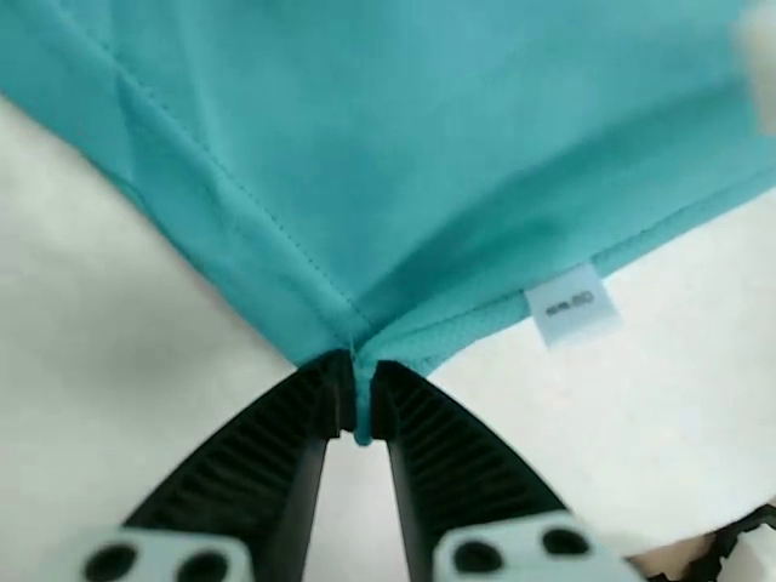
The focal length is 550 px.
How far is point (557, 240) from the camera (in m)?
0.125
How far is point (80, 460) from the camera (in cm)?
14.8
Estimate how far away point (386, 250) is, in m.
0.122
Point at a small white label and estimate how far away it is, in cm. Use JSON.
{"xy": [570, 309], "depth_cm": 13.5}
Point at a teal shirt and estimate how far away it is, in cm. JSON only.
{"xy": [401, 158], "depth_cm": 11.4}
